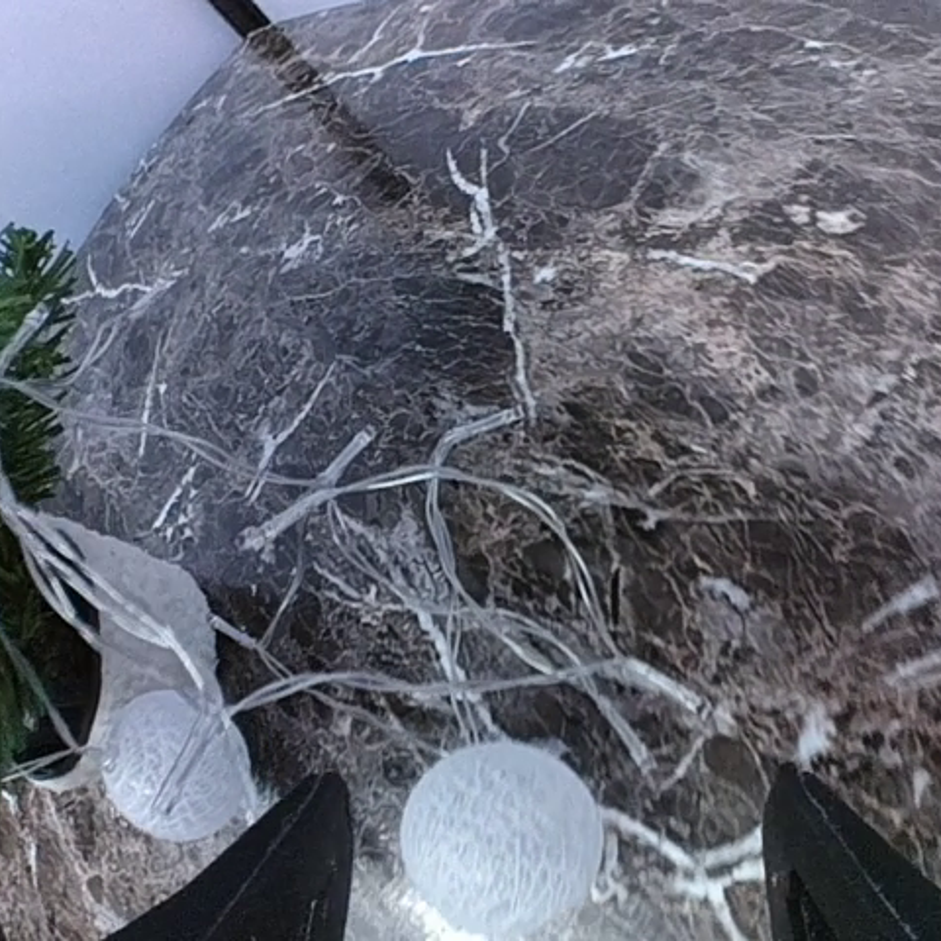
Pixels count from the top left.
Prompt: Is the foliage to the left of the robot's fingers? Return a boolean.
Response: true

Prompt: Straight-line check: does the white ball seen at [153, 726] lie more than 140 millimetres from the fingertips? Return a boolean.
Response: true

